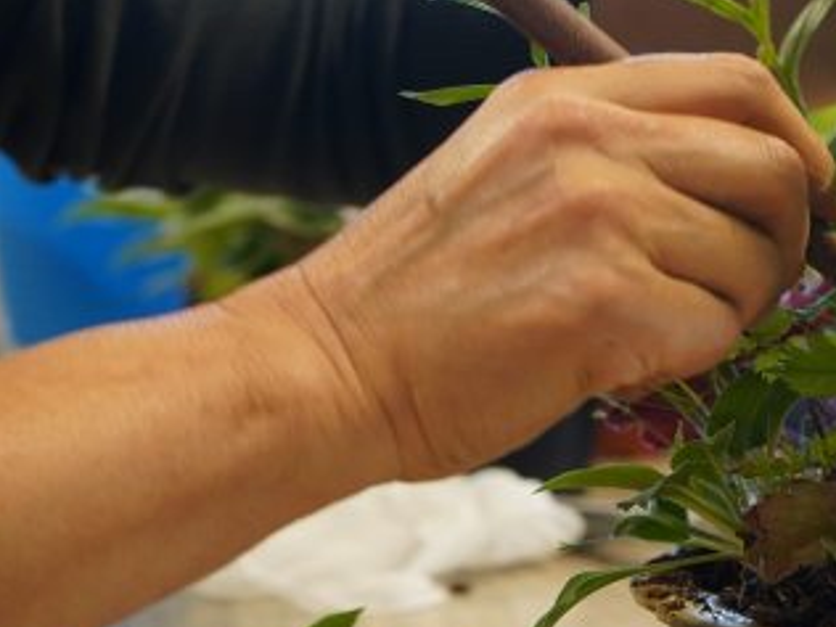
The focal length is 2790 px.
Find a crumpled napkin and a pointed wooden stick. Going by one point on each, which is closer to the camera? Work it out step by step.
Crumpled napkin: at (400, 543), depth: about 123.0 cm
Pointed wooden stick: at (599, 46), depth: about 78.3 cm
Compare the depths: 78.3 < 123.0
Closer: pointed wooden stick
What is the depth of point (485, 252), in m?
0.74
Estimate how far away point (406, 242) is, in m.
0.75
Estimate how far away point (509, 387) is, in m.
0.74
